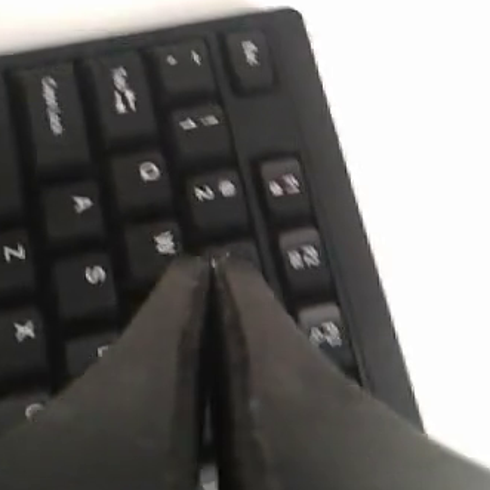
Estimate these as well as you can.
### How far should I advance the hand so its fingertips are level with the keyboard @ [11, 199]? Measure in m. No need to be exact. Digits only.
0.07

### Determine whether the keyboard is positioned to the right of the gripper in the frame. Yes or no?
no

